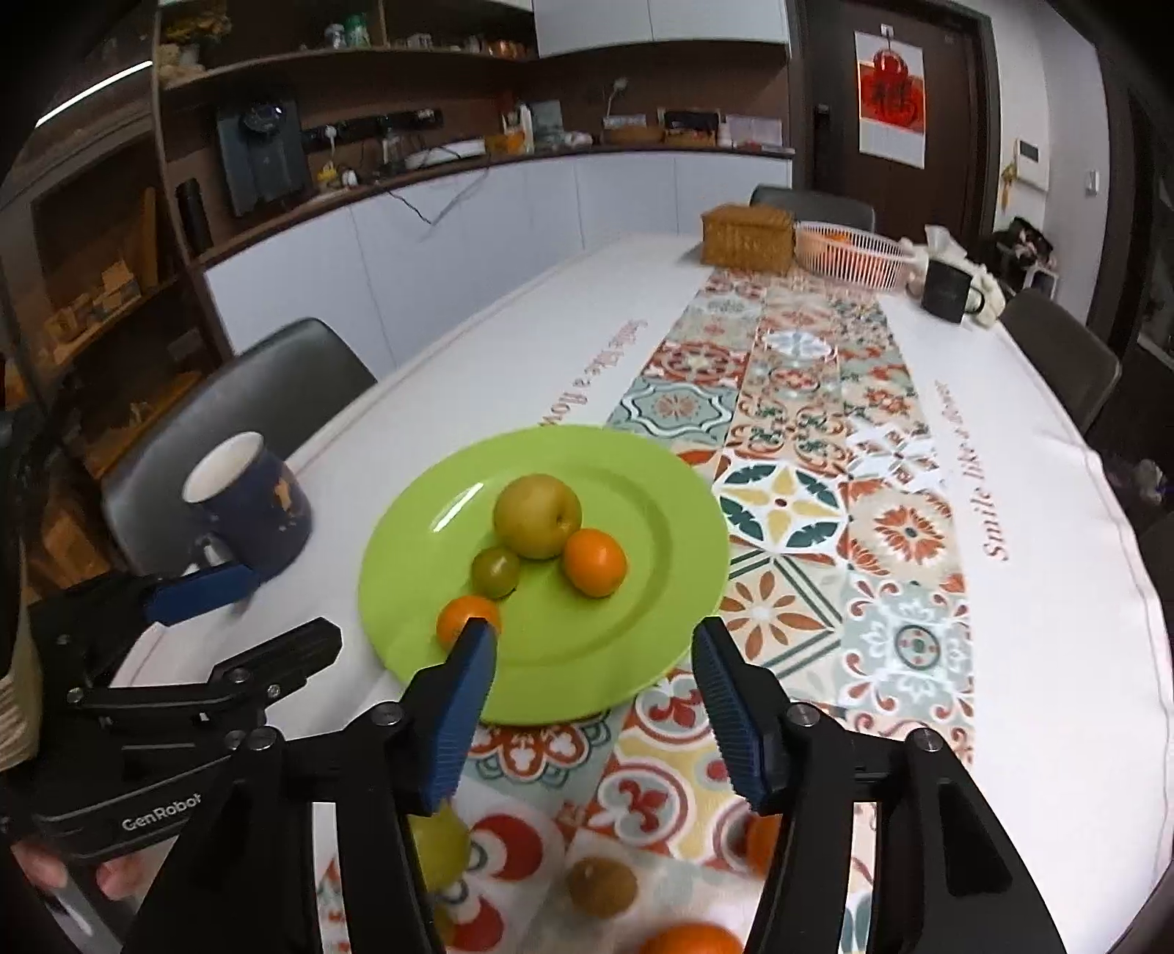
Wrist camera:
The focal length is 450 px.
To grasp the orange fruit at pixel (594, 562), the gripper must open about 1.4 inches.
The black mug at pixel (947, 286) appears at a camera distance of 20.1 inches.
